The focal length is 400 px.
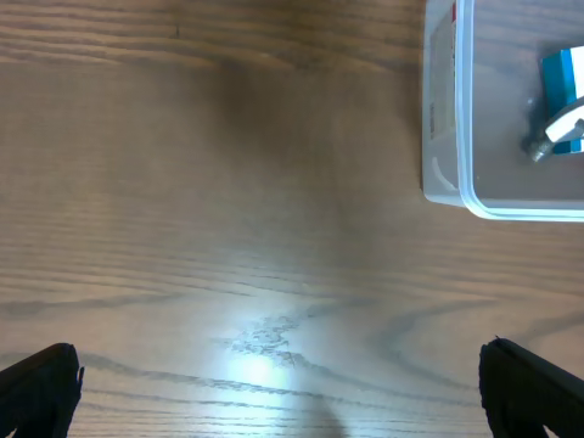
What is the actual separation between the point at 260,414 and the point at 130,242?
0.175m

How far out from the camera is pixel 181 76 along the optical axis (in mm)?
313

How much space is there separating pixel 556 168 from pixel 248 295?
0.883ft

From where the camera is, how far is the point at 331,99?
1.036 feet

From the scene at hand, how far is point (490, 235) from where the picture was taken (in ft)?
1.055

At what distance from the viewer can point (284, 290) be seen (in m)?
0.318

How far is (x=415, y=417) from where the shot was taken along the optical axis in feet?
1.062

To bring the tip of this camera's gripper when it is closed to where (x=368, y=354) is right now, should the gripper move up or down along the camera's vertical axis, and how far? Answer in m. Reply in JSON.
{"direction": "down", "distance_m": 0.076}

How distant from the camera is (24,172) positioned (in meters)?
0.311

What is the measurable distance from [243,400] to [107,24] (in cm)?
32.2

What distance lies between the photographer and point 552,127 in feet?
0.966

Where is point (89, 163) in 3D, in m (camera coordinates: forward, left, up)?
(0.312, 0.162, 0.044)

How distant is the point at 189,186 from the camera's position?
0.314m

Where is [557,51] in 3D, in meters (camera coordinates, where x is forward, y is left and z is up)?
(0.318, -0.214, 0.135)

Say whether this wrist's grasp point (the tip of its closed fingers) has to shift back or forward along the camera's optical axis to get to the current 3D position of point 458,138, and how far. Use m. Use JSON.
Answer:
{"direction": "forward", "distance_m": 0.127}

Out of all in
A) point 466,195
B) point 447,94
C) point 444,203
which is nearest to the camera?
point 466,195

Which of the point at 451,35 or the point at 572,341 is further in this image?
the point at 572,341

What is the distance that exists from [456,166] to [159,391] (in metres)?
0.279

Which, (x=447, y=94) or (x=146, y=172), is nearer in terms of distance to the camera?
(x=447, y=94)

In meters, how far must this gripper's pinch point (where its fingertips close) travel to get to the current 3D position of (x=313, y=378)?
0.246

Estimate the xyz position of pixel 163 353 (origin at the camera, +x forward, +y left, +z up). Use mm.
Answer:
(317, 104, -109)

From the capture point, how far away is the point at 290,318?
0.319 metres

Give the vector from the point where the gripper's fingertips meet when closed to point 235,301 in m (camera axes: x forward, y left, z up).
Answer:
(0.222, 0.043, -0.032)

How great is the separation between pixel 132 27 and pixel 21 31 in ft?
0.290

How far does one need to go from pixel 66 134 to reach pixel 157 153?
0.075m

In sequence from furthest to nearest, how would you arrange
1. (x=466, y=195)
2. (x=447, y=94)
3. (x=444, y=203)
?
(x=444, y=203), (x=447, y=94), (x=466, y=195)
